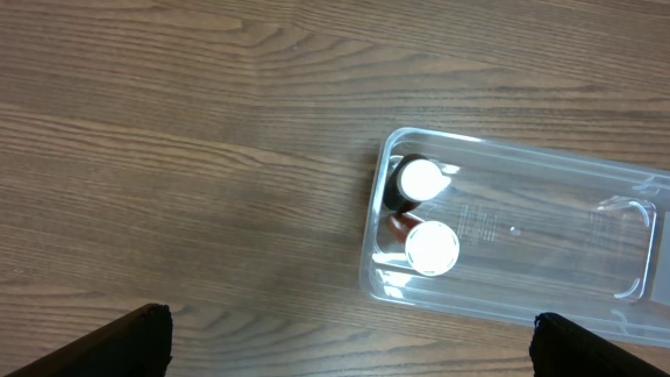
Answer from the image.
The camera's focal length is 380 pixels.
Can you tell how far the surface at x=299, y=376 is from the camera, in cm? About 37.2 cm
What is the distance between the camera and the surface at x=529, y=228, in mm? About 377 mm
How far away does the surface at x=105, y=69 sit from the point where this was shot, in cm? About 37.2 cm
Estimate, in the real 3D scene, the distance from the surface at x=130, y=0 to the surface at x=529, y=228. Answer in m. About 0.455 m
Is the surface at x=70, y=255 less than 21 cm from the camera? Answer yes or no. No
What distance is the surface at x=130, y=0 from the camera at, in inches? About 14.7 in
